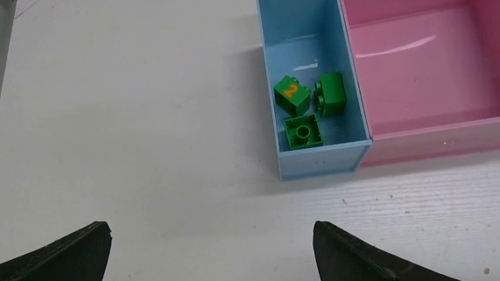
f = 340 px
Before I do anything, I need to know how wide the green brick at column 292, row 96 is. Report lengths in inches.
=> 1.1 in
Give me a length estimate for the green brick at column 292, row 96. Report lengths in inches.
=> 1.6 in
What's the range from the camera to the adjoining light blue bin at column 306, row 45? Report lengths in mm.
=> 377 mm
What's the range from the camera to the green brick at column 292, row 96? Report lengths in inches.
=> 13.0 in
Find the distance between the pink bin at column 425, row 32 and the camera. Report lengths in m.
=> 0.356 m
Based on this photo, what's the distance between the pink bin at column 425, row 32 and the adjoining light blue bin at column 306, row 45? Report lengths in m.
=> 0.122 m
